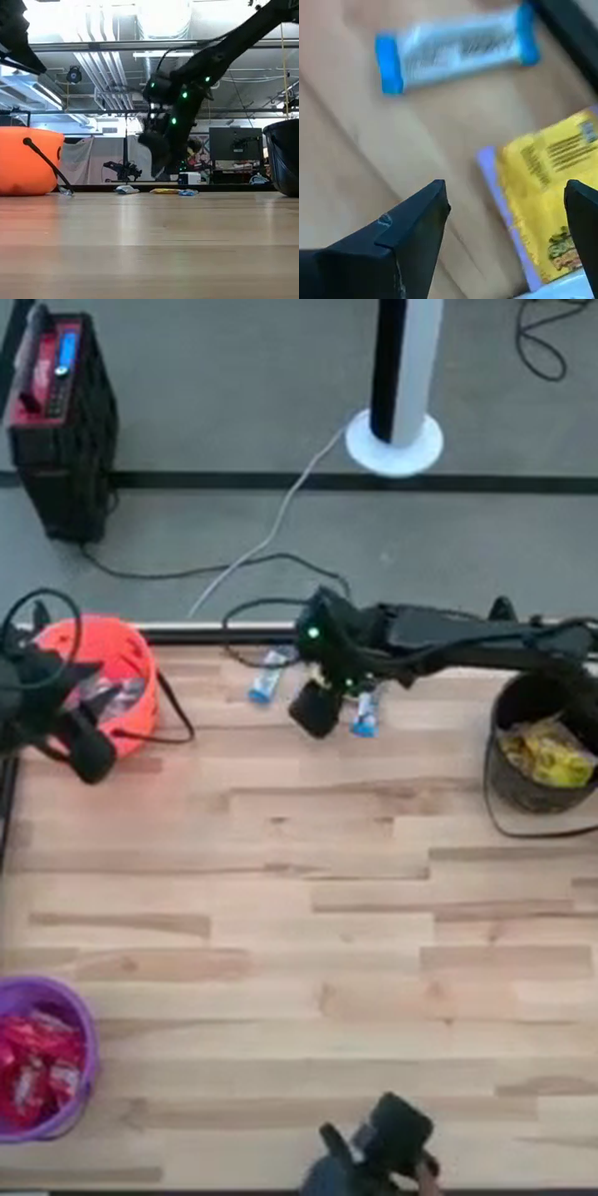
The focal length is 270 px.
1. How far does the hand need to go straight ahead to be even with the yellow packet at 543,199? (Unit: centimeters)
2.9 cm
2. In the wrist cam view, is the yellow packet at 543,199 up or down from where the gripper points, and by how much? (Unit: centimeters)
down: 2.1 cm
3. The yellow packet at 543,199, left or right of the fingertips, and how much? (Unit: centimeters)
right: 2.0 cm
